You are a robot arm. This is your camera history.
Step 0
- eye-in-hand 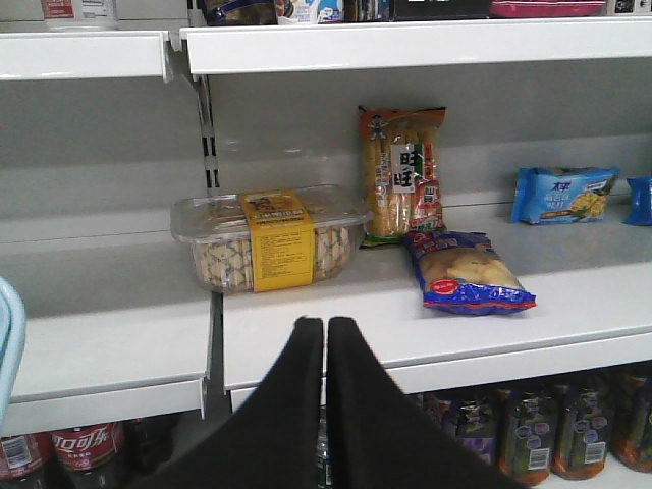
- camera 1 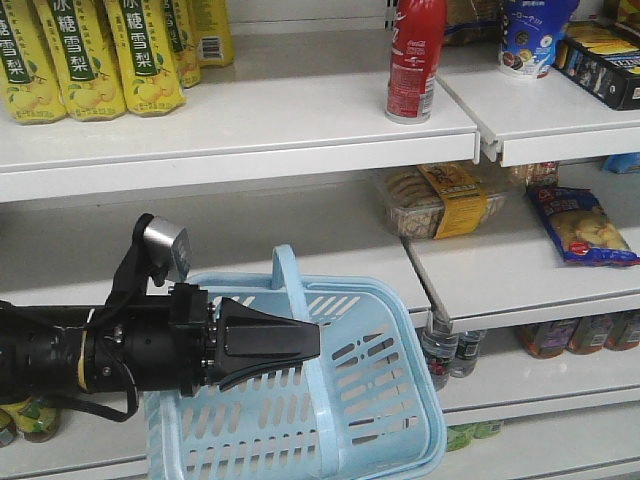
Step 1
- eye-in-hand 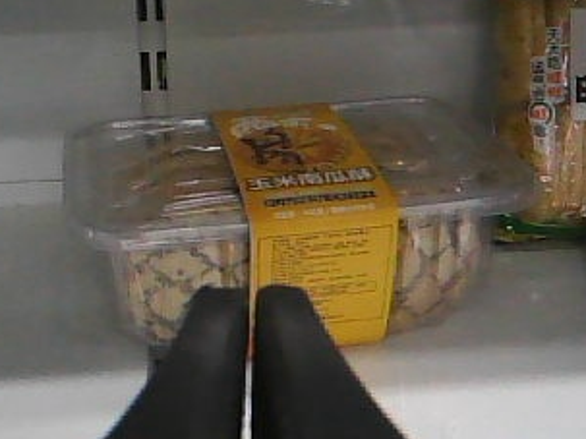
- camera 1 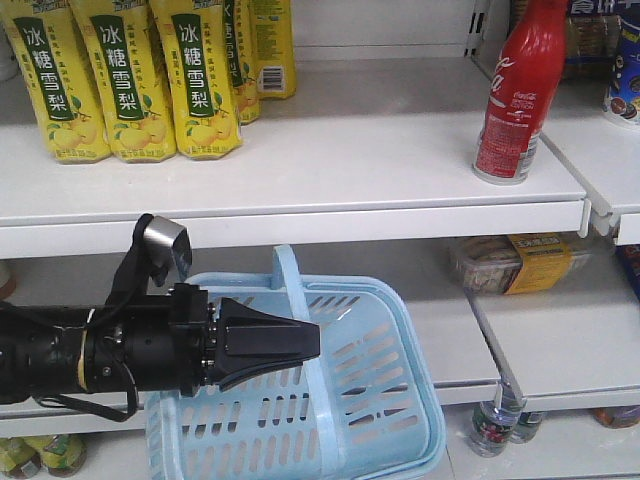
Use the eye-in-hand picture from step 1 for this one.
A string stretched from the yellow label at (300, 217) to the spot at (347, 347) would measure 8.6 cm.
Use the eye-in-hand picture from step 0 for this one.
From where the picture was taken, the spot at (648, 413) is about 71.8 cm away.
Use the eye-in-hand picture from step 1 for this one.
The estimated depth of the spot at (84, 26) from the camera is 61.7 cm.
